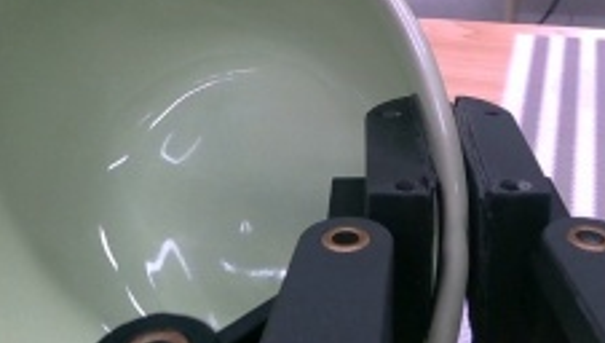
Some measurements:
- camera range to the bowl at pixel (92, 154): 17.1 centimetres
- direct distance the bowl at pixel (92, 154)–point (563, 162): 25.5 centimetres
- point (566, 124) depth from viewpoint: 34.1 centimetres
